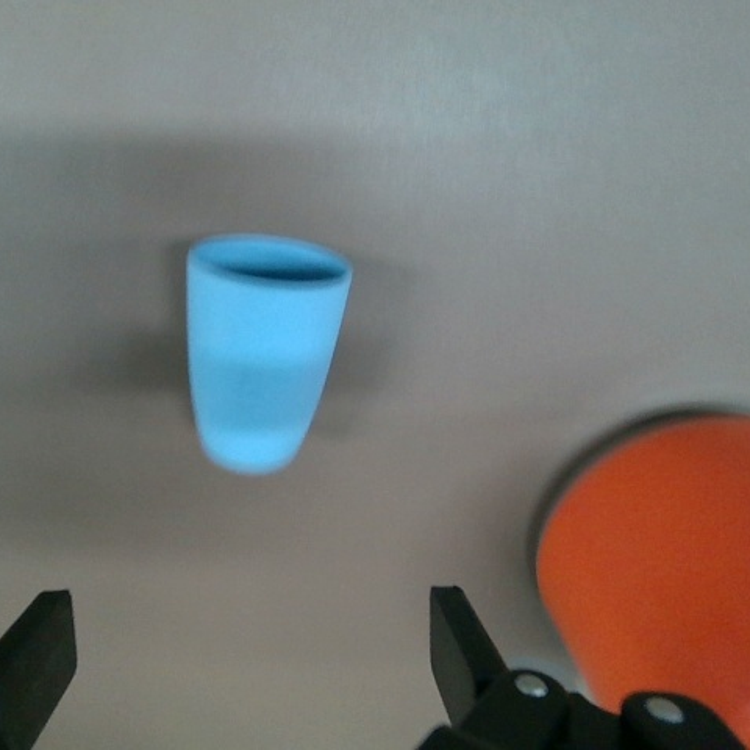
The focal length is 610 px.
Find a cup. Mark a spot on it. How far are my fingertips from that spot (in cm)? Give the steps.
Where the fingertips would meet: at (253, 597), depth ≈ 16.4 cm
Cup: at (258, 352), depth ≈ 26.9 cm
Ahead = object depth - fingertip depth = 26.9 - 16.4 = 10.5 cm
Right of the fingertips ≈ -0.4 cm
Down from the fingertips ≈ -7.1 cm
Straight-line distance = √(ahead² + right² + down²) = √(10.5² + (-0.4)² + (-7.1)²) = 12.7 cm
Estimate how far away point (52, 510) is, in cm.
38.5
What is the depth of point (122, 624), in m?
0.417
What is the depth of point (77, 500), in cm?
38.2
